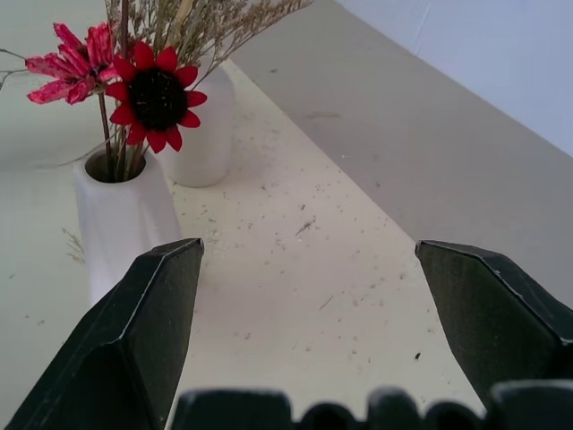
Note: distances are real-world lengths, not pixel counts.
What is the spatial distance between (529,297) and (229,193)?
34.6cm

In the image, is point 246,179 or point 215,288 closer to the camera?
point 215,288

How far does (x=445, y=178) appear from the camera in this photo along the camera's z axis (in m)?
0.491

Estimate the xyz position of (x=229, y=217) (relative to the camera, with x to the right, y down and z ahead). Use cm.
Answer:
(-5.5, 0.3, 37.1)

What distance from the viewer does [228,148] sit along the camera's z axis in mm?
382

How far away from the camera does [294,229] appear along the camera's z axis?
377 millimetres

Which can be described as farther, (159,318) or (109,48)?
(109,48)

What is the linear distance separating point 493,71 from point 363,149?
0.307m

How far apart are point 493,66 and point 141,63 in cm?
64.2

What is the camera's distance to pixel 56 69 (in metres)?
0.152

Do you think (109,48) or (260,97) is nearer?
(109,48)

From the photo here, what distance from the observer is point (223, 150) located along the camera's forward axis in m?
0.371

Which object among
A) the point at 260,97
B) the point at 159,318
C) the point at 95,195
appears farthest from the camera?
the point at 260,97

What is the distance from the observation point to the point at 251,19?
0.563ft

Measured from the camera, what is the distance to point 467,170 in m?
0.519

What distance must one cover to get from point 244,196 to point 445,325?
320mm

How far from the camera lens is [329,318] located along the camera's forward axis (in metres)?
0.316

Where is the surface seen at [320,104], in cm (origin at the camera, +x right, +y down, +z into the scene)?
(6.0, -17.4, 55.9)

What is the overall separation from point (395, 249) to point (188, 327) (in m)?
0.331

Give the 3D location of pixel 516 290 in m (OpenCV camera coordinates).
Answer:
(0.045, 0.015, 0.067)

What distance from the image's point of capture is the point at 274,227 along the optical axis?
374 millimetres

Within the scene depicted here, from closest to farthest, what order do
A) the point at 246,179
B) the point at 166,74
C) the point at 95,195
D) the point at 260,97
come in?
the point at 166,74, the point at 95,195, the point at 246,179, the point at 260,97

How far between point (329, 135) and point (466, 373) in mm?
451
